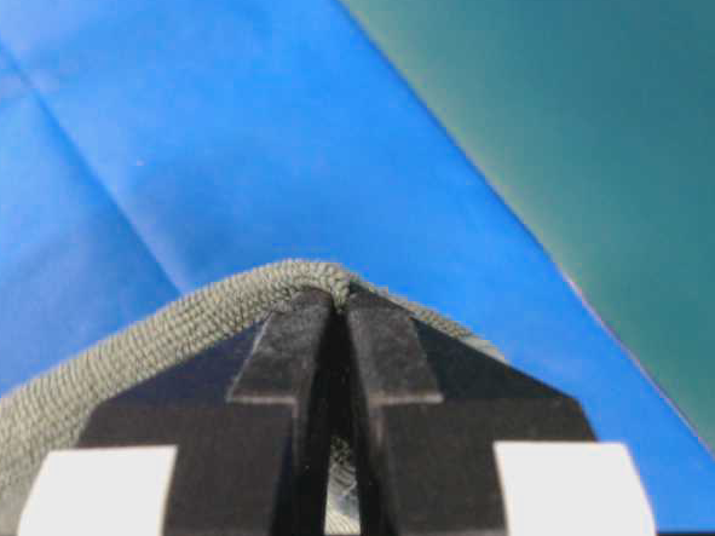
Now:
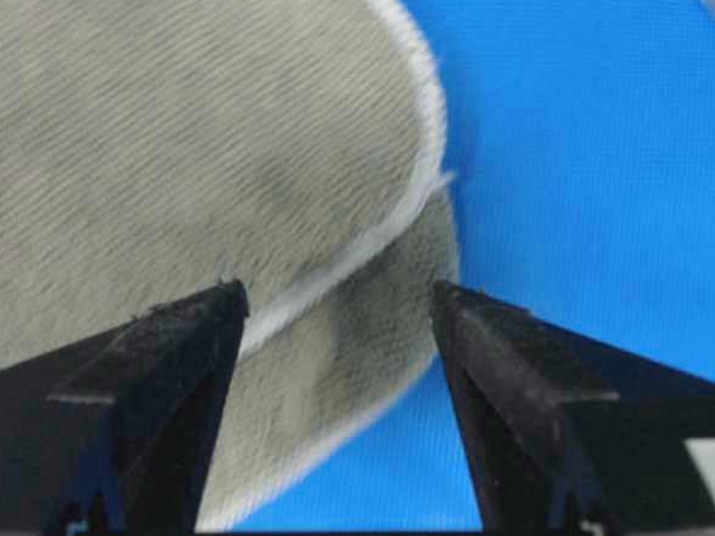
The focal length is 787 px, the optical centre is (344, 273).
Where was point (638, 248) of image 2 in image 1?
out of view
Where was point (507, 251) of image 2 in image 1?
out of view
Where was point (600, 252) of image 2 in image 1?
out of view
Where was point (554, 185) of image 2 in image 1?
out of view
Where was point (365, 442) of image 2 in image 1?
out of view
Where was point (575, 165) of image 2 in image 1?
out of view
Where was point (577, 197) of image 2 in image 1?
out of view
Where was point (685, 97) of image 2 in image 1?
out of view
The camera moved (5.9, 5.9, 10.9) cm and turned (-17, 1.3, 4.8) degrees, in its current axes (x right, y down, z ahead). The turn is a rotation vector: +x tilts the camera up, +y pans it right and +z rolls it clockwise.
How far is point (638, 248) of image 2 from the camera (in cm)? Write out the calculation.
Same point in image 1: out of view, so can't triangulate
Depth ≈ 20.4 cm
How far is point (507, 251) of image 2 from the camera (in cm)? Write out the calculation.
Same point in image 1: out of view, so can't triangulate
Depth ≈ 20.3 cm
